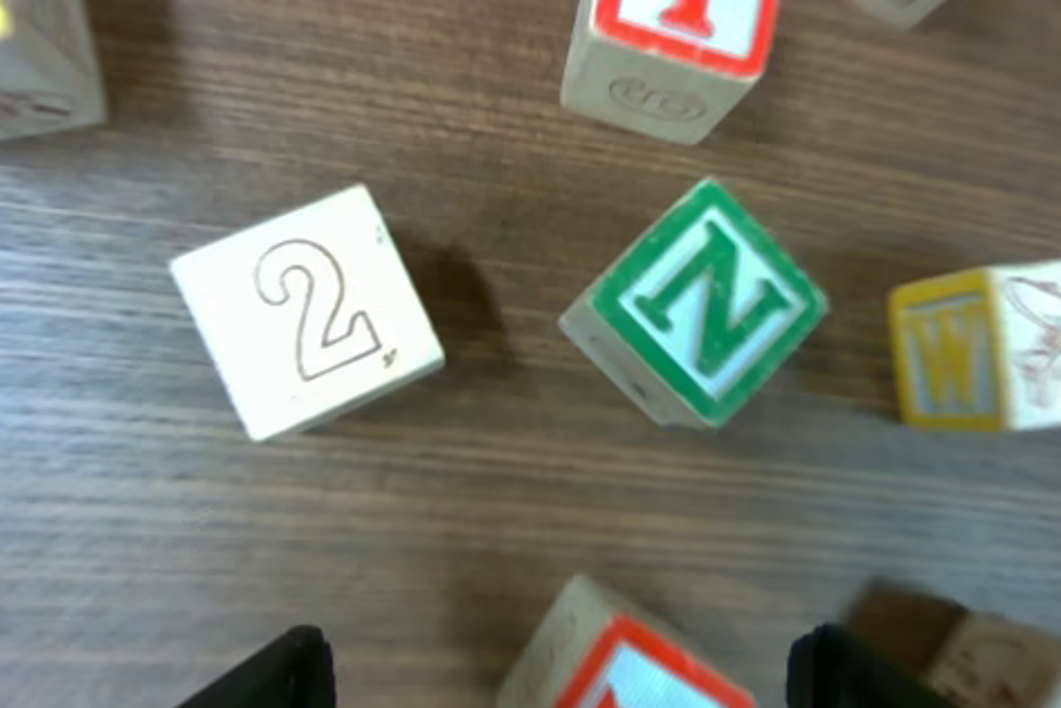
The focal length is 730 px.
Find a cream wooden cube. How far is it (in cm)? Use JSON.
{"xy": [666, 55], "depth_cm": 11.7}
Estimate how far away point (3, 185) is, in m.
0.127
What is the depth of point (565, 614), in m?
0.133
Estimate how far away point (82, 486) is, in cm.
12.9
